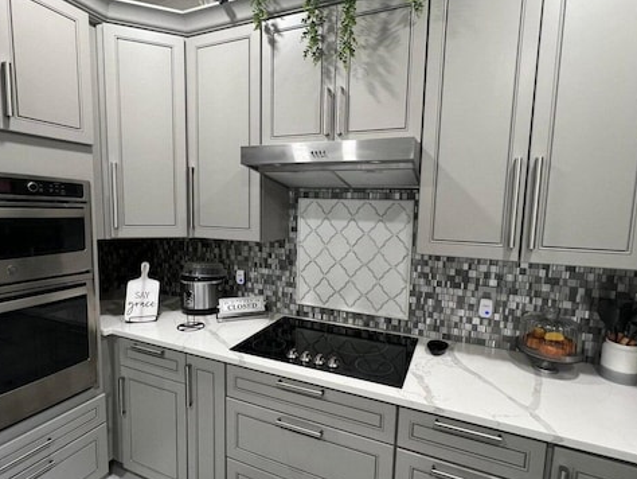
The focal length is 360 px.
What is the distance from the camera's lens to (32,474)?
1.47 metres

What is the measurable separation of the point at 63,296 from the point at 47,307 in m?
0.07

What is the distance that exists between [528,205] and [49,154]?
6.40 ft

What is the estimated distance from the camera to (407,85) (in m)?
1.46

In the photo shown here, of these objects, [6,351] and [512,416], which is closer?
[512,416]

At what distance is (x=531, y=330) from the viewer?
152cm

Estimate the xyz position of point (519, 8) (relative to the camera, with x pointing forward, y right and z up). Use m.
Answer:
(1.29, 0.70, 0.81)

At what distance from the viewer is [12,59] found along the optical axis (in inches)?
54.3

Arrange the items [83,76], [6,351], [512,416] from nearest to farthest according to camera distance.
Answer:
[512,416], [6,351], [83,76]

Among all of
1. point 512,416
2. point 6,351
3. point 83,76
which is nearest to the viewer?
point 512,416

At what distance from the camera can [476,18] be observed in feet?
4.40

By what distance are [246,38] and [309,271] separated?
122 cm

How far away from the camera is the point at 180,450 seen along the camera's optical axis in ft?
5.55

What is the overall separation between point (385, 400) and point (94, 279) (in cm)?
140

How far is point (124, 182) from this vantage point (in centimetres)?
182

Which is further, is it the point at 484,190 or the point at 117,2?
the point at 117,2

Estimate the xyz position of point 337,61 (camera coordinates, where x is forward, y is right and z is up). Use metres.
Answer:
(1.55, 0.08, 0.76)

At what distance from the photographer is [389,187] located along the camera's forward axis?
71.7 inches

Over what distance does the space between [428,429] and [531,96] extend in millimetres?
1214

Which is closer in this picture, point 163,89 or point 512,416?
point 512,416

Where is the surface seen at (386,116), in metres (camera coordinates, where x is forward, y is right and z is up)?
(1.49, 0.28, 0.50)

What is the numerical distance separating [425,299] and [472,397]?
0.61 m

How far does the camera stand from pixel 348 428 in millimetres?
1330
